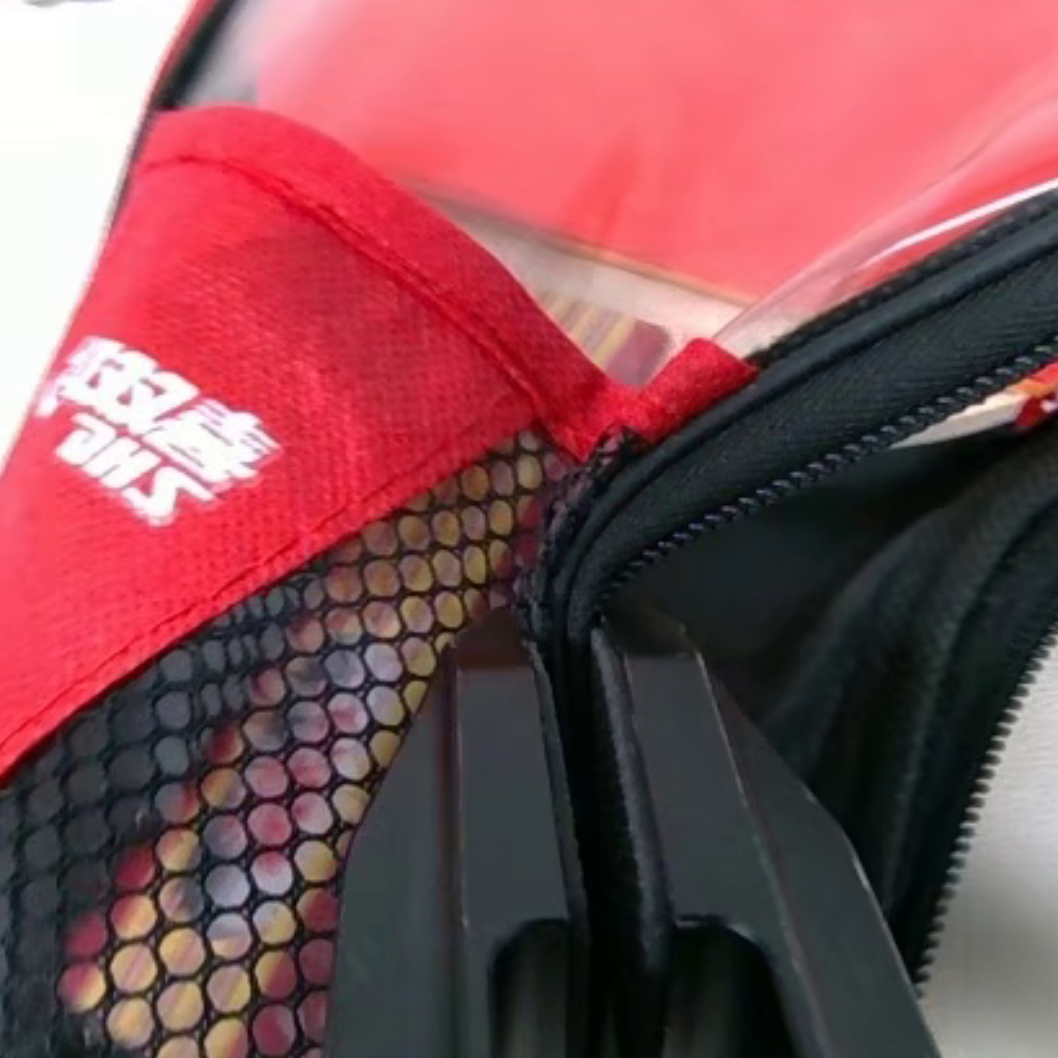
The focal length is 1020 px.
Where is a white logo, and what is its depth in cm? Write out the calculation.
Location: (163, 445)
Endpoints: (111, 488), (187, 381)
Apparent size = √((187 - 111)² + (488 - 381)²) = 131 px
Real size ≈ 1.4 cm
Distance from the camera = focal length · real size / apparent size = 1020 · 1.4 / 131 = 10.9 cm
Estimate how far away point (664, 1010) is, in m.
0.06
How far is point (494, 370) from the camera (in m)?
0.11
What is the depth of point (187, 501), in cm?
10.2
